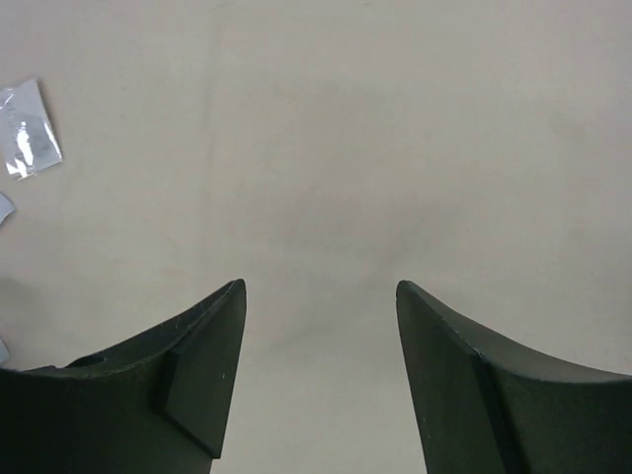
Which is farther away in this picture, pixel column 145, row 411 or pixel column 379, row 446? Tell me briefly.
Farther: pixel column 379, row 446
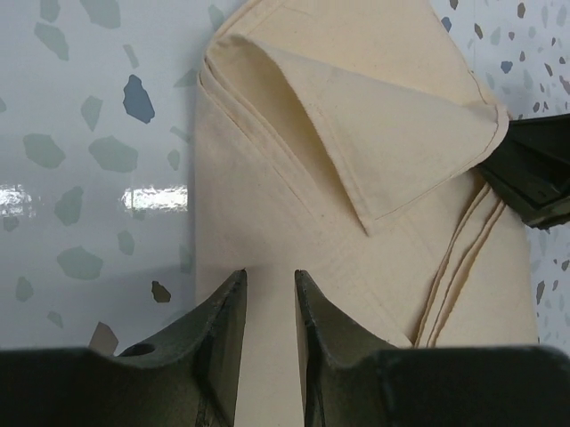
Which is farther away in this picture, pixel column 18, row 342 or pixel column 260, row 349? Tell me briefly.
Farther: pixel column 260, row 349
